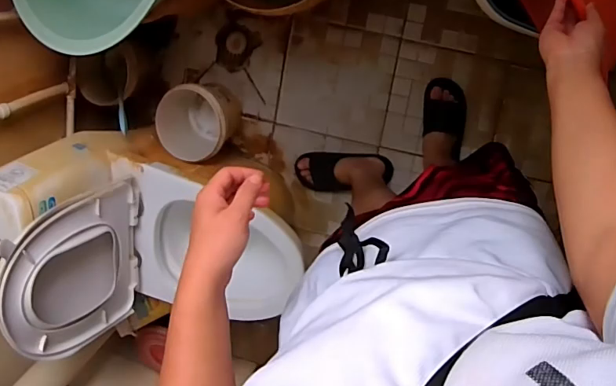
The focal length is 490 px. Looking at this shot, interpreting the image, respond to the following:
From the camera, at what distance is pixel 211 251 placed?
47.0 cm

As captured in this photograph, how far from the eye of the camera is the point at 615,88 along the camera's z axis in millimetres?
1031

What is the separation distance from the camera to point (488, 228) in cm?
47.8

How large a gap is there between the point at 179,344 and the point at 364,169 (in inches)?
33.43

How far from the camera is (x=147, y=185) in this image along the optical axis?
3.557 feet

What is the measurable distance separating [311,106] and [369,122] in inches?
6.40

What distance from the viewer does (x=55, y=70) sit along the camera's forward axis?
3.507 feet

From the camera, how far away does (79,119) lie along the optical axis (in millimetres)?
1261

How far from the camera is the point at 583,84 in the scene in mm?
426

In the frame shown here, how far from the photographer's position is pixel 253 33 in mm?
1287

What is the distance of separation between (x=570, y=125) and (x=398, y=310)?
0.25 meters

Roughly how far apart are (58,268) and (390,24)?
0.97m

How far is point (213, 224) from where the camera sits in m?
0.48

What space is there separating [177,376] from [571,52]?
0.53 m

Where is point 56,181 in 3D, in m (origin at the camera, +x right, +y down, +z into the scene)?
(-0.527, -0.003, 0.913)

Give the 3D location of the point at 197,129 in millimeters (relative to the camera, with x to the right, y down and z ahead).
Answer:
(-327, -177, 1385)

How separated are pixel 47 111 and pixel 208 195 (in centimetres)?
89.9

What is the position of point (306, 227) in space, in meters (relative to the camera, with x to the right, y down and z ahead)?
(-0.004, 0.103, 1.439)
